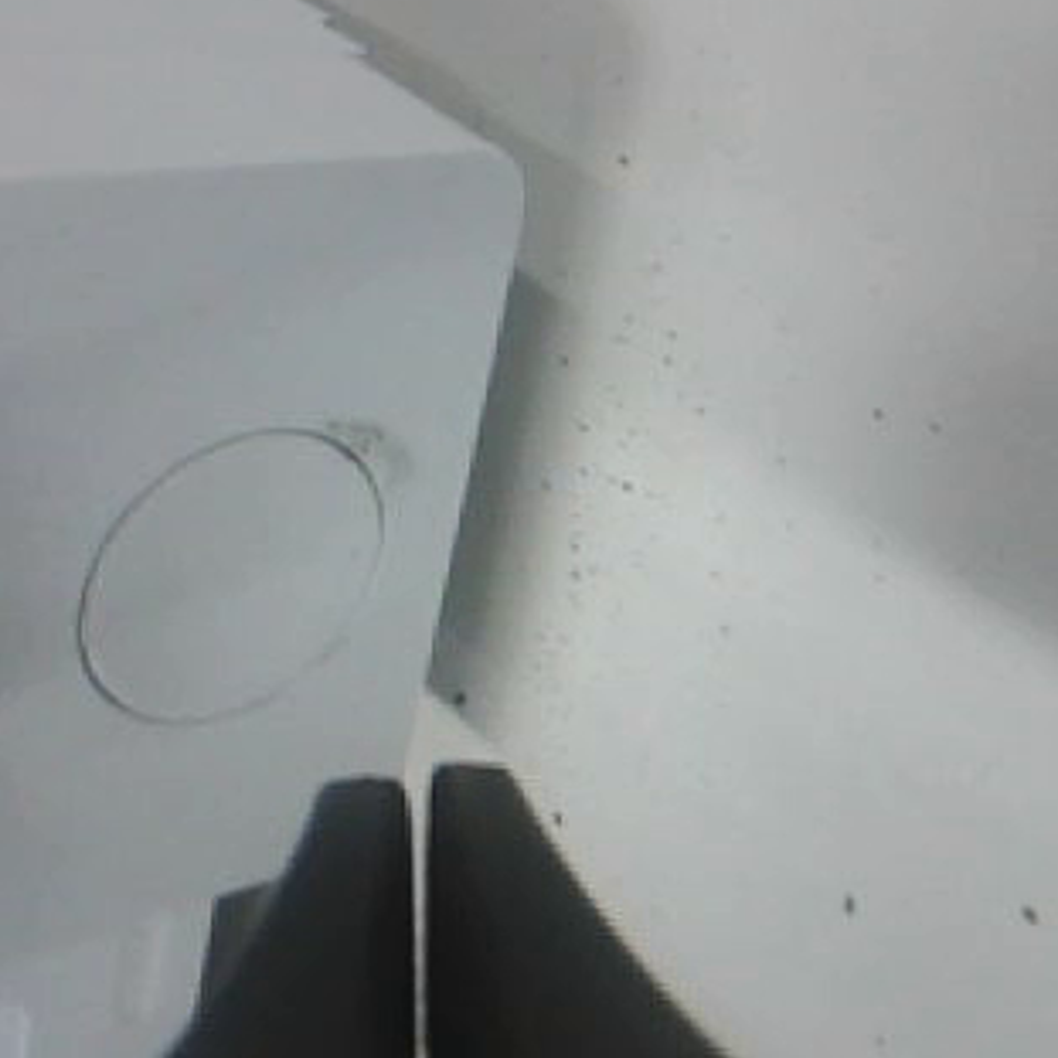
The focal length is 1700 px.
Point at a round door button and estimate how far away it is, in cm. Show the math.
Pixel: (233, 573)
Edge pixels: (96, 685), (367, 468)
Apparent span = sqrt((367 - 96)^2 + (685 - 468)^2) = 347 px
True span: about 3.4 cm
Depth = focal length * true span / apparent span = 1700 * 3.4 / 347 = 16.7 cm
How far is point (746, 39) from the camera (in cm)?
16.1
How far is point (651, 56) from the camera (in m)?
0.171
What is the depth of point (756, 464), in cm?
17.1
